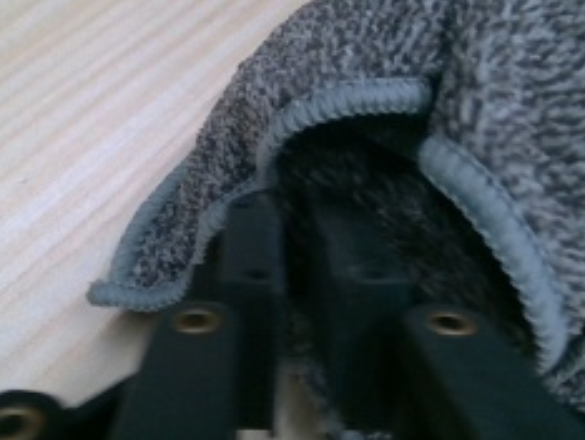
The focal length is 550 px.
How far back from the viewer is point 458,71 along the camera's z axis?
0.09 metres

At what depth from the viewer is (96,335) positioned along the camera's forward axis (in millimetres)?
126

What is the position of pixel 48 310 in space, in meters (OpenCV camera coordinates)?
(-0.059, 0.022, 0.127)

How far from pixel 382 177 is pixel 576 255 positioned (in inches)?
1.30

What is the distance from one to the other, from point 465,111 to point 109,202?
9.7 centimetres

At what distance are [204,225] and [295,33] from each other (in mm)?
40

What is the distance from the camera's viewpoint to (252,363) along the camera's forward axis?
0.08 metres

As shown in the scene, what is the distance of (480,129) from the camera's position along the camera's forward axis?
0.08 metres

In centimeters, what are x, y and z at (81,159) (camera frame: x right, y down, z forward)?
(-5.9, -1.7, 14.8)

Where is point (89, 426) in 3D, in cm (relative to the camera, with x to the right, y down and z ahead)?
(-2.4, 2.4, 6.3)

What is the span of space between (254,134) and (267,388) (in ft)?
0.15

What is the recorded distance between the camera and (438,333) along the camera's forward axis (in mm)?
71

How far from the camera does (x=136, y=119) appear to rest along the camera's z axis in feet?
0.52

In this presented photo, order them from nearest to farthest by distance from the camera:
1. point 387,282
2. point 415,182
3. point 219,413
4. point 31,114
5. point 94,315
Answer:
point 219,413, point 387,282, point 415,182, point 94,315, point 31,114

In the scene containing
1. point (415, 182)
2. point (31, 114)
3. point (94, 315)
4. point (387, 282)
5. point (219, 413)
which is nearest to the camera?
point (219, 413)

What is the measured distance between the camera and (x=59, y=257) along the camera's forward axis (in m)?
0.13

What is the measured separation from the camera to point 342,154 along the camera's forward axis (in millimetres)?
102

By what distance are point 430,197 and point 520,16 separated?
3.2 centimetres

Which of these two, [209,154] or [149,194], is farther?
[149,194]

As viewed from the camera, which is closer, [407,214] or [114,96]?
[407,214]

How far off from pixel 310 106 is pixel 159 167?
7.4 centimetres

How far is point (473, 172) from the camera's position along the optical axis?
0.267 feet

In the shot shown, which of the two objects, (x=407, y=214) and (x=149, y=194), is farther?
(x=149, y=194)
